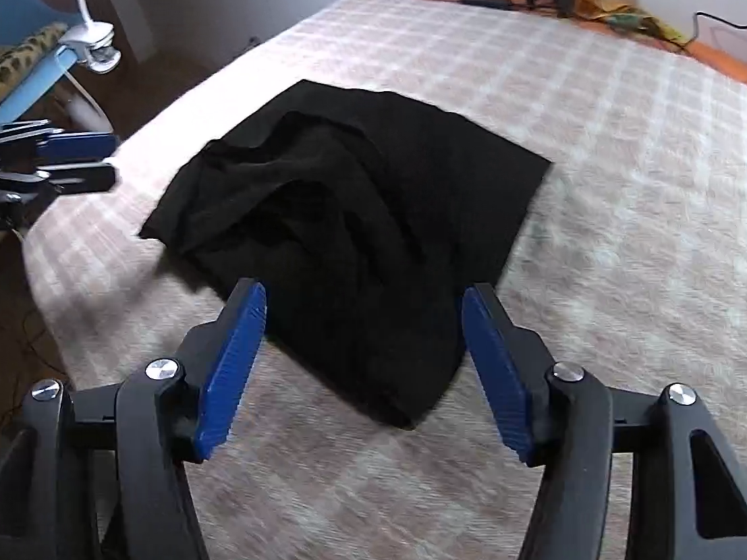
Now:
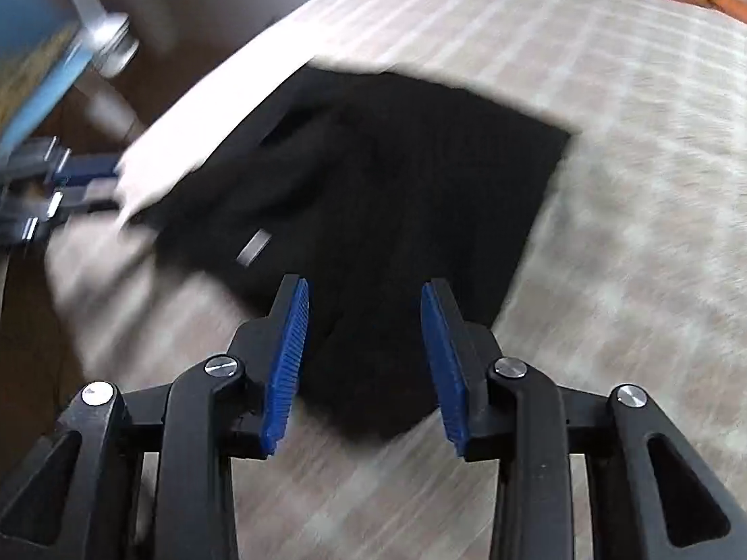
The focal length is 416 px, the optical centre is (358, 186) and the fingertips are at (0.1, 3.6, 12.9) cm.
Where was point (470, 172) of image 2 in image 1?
[454, 193]
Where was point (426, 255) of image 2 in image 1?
[414, 267]
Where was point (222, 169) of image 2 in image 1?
[213, 175]
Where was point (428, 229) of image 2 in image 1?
[415, 243]
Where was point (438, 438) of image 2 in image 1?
[427, 436]
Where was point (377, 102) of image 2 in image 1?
[366, 126]
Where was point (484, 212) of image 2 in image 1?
[468, 230]
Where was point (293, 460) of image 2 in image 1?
[280, 457]
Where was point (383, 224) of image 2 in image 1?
[372, 236]
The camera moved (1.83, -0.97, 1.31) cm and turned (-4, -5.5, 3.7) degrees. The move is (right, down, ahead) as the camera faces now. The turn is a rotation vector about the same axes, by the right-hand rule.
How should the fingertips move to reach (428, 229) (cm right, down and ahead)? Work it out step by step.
Match in image 1: (415, 243)
Lens distortion: small
With the camera's turn undone = (415, 243) rotated by (4, 5.5, -3.7) degrees = (458, 209)
Shift in x = 458 − 428 = 30 px
Pixels from centre = 458 − 358 = 100 px
Depth = (focal length × move right − pixels from centre × move ahead) ÷ shift = (416 × 1.83 − 100 × 1.31) ÷ 30 = (761.28 − 131) ÷ 30 = 630.28 ÷ 30 = 21.0 cm
Right of the camera = (x − centre x) × depth ÷ focal length = (428 − 358) × 21.0 ÷ 416 = 3.5 cm
Down from the camera = (y − centre y) × depth ÷ focal length = (229 − 186) × 21.0 ÷ 416 = 2.2 cm
From the fingertips = (right, down, depth) − fingertips = (3.5, 2.2, 21.0) − (0.1, 3.6, 12.9) = (3.4, -1.4, 8.1) cm
Is that point where the fingertips would close? no
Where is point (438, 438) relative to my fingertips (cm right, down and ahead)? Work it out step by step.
Match in image 1: (427, 436)
Lens distortion: large, but it has little effect on this depth
With the camera's turn undone = (427, 436) rotated by (4, 5.5, -3.7) degrees = (480, 397)
Shift in x = 480 − 438 = 42 px
Pixels from centre = 480 − 358 = 122 px
Depth = (focal length × move right − pixels from centre × move ahead) ÷ shift = (416 × 1.83 − 122 × 1.31) ÷ 42 = (761.28 − 159.82) ÷ 42 = 601.46 ÷ 42 = 14.3 cm
Right of the camera ≈ 3.2 cm
Down from the camera ≈ 10.2 cm
From the fingertips = (right, down, depth) − fingertips = (3.2, 10.2, 14.3) − (0.1, 3.6, 12.9) = (3.1, 6.6, 1.4) cm
Is that point where the fingertips would close? no
